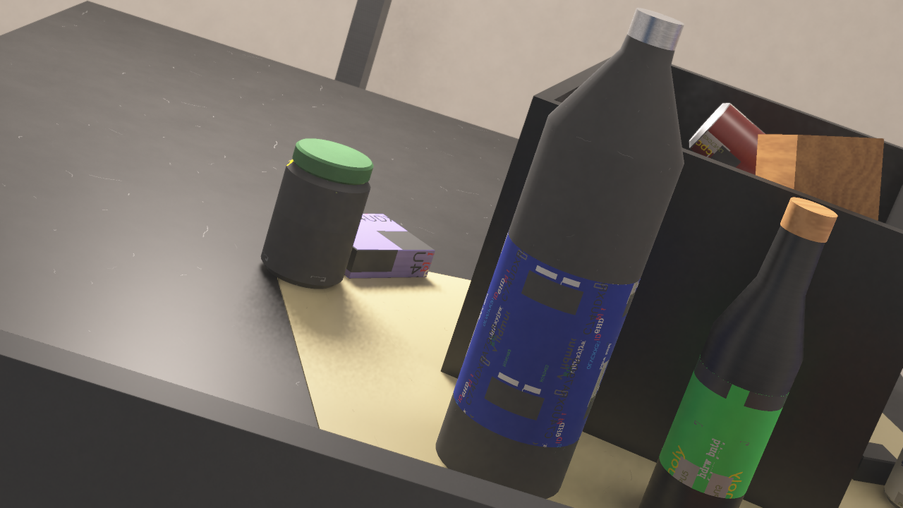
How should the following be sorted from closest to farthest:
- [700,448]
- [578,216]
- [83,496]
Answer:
[83,496] < [578,216] < [700,448]

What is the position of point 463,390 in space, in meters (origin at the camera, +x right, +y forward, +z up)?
(0.007, 0.853, -0.087)

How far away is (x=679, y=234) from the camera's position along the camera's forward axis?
3.027ft

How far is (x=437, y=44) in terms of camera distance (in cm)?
406.1

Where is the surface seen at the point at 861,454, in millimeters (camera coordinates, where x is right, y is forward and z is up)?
(283, 921, -138)

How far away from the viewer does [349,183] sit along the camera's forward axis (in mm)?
1045

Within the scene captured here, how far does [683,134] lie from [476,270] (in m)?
0.403

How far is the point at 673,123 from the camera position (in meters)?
0.793

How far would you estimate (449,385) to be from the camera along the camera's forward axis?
3.215 feet

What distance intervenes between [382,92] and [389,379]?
3189 mm

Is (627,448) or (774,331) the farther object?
(627,448)

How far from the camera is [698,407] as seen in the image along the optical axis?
0.842m

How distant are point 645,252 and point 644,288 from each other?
0.129 meters

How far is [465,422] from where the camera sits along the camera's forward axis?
2.782 ft

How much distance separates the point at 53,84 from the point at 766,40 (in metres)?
3.230

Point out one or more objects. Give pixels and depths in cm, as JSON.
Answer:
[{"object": "bottle", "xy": [743, 375], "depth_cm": 82.2}]

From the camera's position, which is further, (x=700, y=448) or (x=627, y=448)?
(x=627, y=448)

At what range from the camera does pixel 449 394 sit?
96.5 cm
